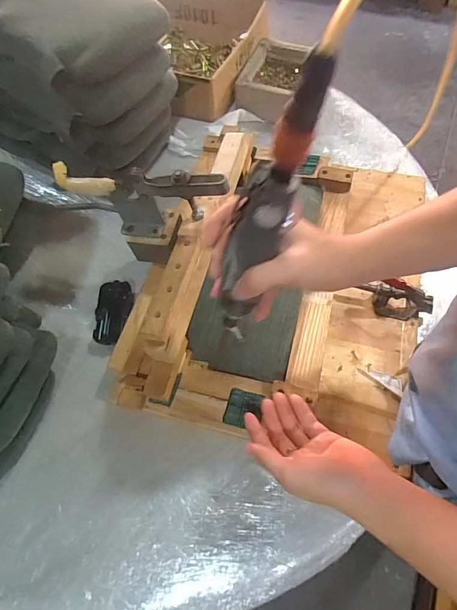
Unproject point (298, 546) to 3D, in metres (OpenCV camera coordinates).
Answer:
(0.090, 0.309, 0.511)

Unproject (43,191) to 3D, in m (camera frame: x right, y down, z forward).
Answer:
(-0.377, -0.232, 0.818)

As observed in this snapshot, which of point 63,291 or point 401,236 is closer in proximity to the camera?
point 401,236

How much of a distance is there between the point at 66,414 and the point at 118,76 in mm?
522

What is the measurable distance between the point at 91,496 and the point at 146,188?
1.379 ft

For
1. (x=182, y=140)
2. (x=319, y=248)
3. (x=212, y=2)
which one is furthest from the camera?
(x=212, y=2)

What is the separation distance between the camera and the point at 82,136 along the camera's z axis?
2.219ft

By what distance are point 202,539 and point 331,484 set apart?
22.6 cm

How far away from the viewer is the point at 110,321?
661mm

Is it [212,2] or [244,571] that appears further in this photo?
[212,2]

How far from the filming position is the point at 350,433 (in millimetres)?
540

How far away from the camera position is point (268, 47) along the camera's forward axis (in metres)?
0.878

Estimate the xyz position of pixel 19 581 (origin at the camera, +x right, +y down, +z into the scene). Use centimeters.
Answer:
(-25.8, 34.1, 49.3)

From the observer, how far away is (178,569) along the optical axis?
498 mm

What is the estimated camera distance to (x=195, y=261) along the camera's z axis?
1.785 ft

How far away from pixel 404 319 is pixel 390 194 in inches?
10.21

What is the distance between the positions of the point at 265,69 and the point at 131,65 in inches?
15.42

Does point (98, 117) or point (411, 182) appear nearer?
point (98, 117)

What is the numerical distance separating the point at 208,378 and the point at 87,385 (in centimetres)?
20.7

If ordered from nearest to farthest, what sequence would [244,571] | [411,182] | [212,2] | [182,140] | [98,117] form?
[244,571]
[98,117]
[411,182]
[182,140]
[212,2]

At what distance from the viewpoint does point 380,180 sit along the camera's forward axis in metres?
0.761

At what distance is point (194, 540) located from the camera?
1.682 feet

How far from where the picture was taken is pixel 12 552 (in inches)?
20.00
